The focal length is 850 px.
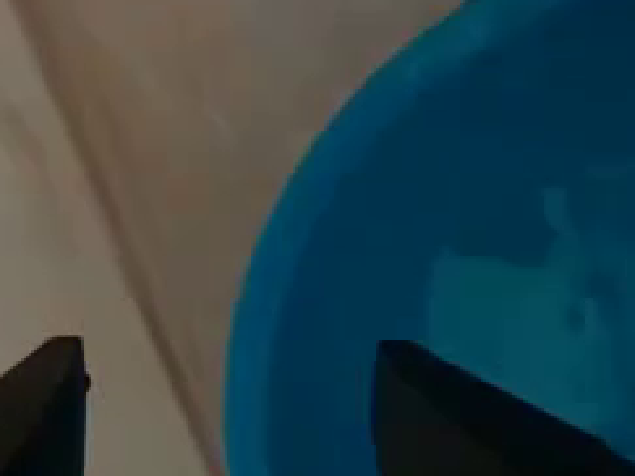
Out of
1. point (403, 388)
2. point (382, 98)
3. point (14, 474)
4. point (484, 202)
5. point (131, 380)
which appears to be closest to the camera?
point (14, 474)

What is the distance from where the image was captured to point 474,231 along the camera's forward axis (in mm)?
194

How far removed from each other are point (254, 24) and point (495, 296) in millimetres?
83

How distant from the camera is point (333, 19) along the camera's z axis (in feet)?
0.648

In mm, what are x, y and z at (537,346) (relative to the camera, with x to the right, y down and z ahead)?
(50, 25, 207)

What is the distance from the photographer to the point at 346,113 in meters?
0.138

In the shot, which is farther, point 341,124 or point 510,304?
point 510,304

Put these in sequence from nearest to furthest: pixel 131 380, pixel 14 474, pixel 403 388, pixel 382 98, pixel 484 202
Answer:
pixel 14 474 → pixel 403 388 → pixel 382 98 → pixel 484 202 → pixel 131 380

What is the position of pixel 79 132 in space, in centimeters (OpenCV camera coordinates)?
(-5.8, -2.6, 20.0)

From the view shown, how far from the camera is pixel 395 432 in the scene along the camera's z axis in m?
0.101

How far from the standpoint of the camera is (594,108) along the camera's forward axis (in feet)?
0.593

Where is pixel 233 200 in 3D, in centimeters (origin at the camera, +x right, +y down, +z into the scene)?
(-2.1, -0.9, 20.6)

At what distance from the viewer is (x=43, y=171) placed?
0.202m

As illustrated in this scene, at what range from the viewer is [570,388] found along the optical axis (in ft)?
0.687

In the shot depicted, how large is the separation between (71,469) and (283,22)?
0.133 meters

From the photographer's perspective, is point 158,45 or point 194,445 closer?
point 158,45

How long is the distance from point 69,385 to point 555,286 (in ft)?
0.465

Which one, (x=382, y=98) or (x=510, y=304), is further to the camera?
(x=510, y=304)

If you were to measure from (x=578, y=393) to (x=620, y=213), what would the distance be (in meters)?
0.044

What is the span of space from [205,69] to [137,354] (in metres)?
0.074

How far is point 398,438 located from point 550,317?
0.115m

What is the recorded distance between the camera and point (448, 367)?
3.97 inches

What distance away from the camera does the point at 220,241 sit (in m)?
0.208
